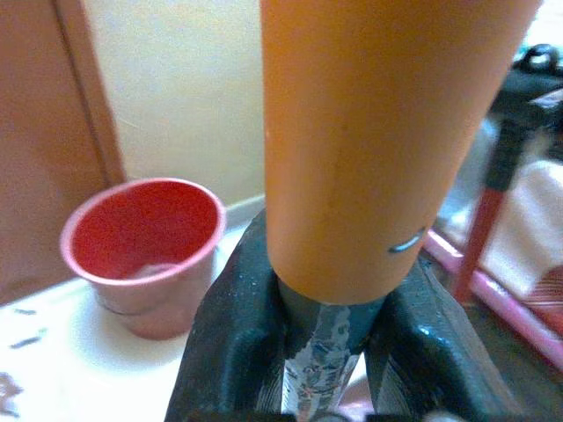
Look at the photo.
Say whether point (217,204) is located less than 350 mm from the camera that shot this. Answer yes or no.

No.

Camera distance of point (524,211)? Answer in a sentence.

From where the picture was taken, point (524,211) is about 598 mm away.

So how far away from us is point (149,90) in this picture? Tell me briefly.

The depth of point (149,90) is 725 mm.

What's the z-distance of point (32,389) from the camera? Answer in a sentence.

From the look of it, point (32,389) is 730 mm from the camera.

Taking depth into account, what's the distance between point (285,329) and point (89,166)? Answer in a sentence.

Measured in 3D, the distance from point (285,329) to point (89,166) is 808 mm.

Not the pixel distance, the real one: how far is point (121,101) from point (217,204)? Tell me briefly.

The Euclidean distance from point (121,101) to point (217,204) measures 278 mm.

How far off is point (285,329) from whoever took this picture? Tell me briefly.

Point (285,329) sits 69 mm from the camera.

